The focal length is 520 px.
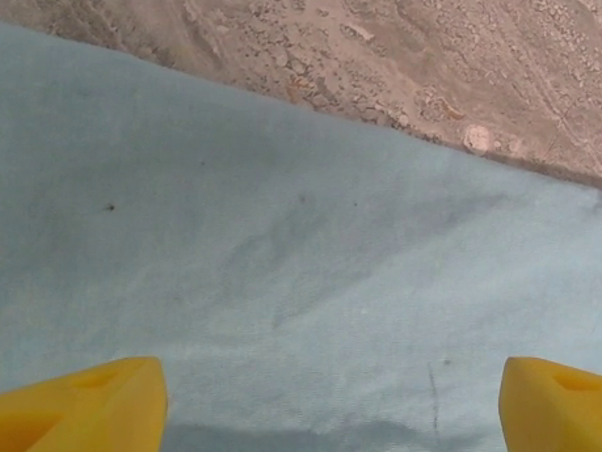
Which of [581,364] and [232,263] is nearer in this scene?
[232,263]

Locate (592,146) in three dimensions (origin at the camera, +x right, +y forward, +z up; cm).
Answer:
(10.9, 18.6, 3.0)

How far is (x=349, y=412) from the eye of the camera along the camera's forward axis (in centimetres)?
15.5

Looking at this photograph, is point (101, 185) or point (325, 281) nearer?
point (101, 185)

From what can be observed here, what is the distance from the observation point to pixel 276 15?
0.137 meters

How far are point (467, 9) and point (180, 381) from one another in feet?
0.462

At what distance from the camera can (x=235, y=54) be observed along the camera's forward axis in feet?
0.438

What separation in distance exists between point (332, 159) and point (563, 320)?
0.109 meters

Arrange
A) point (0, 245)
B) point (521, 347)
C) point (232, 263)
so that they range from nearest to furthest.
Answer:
1. point (0, 245)
2. point (232, 263)
3. point (521, 347)

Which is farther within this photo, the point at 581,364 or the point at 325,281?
the point at 581,364

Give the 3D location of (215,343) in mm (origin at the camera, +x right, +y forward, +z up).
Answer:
(-22, 138, -31)

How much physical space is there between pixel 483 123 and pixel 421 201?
3.5cm

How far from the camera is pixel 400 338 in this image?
0.524 feet

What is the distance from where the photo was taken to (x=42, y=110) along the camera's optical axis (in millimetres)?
118

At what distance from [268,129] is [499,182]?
0.083m

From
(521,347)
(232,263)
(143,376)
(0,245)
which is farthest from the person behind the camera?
(521,347)

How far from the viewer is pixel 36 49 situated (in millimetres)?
117

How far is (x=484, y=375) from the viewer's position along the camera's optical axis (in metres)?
0.174

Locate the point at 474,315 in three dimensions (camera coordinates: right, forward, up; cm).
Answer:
(5.7, 17.0, -2.9)

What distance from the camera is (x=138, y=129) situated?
126 millimetres

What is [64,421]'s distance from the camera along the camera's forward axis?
0.071 meters

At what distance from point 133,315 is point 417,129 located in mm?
97

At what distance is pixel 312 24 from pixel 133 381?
0.340 feet
